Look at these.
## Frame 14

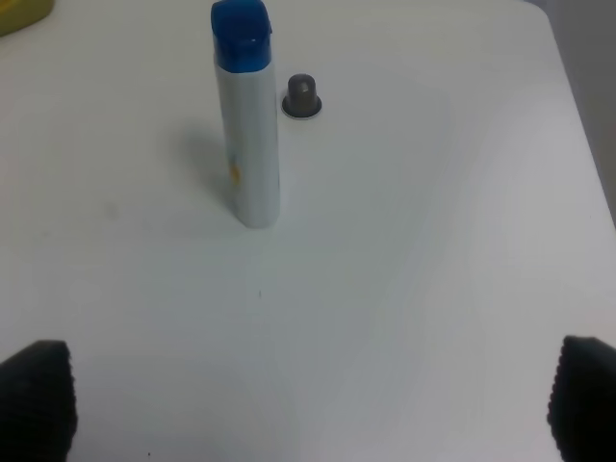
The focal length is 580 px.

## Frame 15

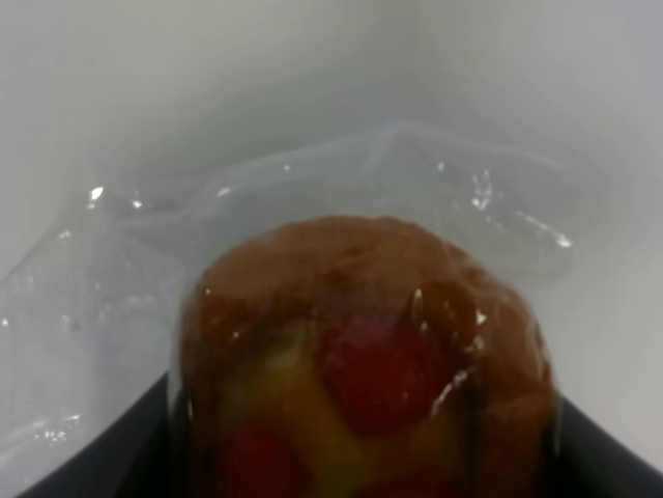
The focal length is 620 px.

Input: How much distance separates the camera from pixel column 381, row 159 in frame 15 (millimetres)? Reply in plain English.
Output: The camera sees pixel column 381, row 159 in frame 15 at a depth of 205 millimetres.
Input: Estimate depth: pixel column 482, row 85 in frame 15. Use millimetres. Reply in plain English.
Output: From where the picture was taken, pixel column 482, row 85 in frame 15 is about 212 millimetres away.
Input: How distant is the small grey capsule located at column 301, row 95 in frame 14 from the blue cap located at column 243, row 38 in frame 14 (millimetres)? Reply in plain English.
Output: The estimated distance from the small grey capsule located at column 301, row 95 in frame 14 to the blue cap located at column 243, row 38 in frame 14 is 190 millimetres.
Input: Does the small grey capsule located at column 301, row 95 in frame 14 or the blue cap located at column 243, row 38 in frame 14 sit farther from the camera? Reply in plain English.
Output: Measured from the camera, the farther of the small grey capsule located at column 301, row 95 in frame 14 and the blue cap located at column 243, row 38 in frame 14 is the small grey capsule.
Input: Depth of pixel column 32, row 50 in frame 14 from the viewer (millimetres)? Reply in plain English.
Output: In camera coordinates, pixel column 32, row 50 in frame 14 has a depth of 562 millimetres.
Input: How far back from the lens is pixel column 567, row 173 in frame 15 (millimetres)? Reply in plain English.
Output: Pixel column 567, row 173 in frame 15 is at a depth of 209 millimetres.
